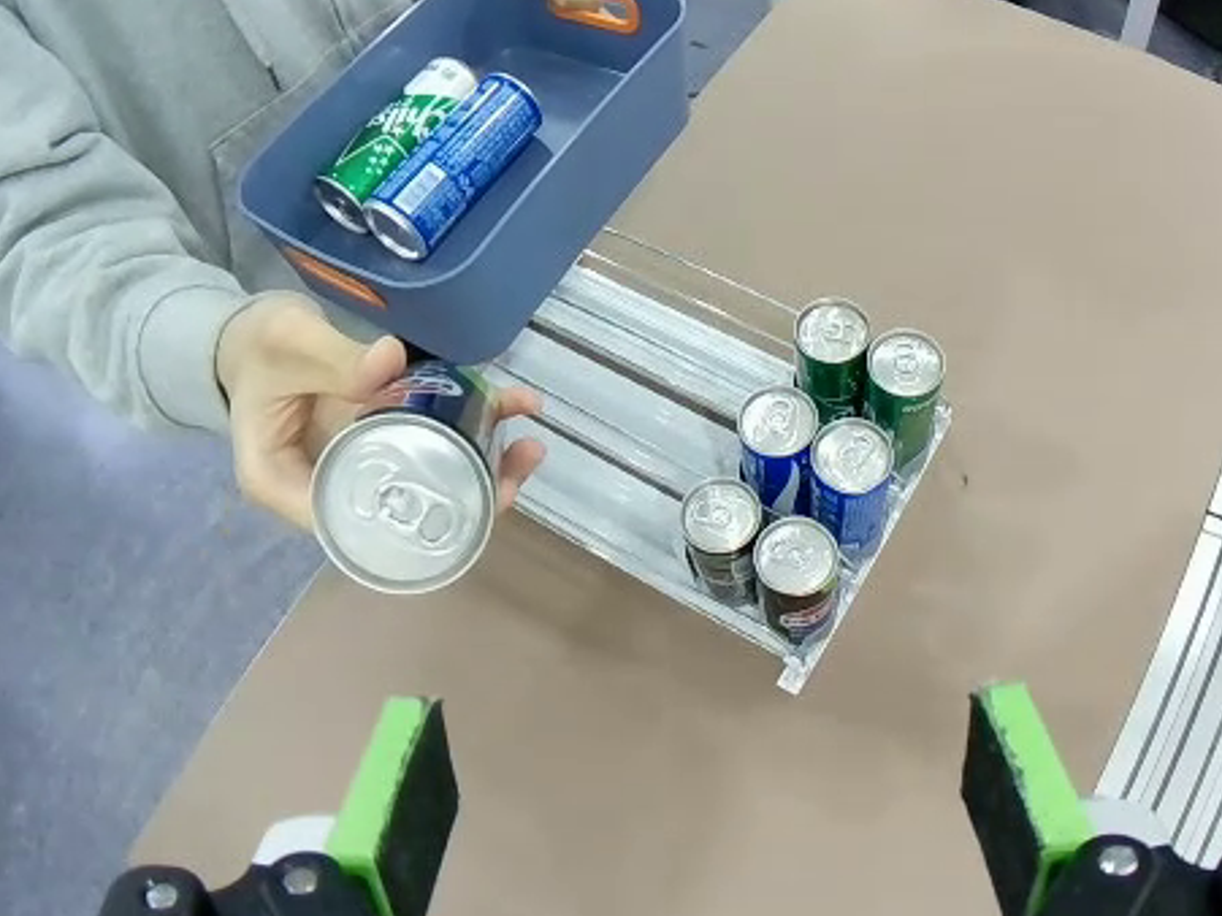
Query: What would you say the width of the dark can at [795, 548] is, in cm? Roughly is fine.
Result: 5 centimeters
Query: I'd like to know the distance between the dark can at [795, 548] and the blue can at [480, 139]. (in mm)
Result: 325 millimeters
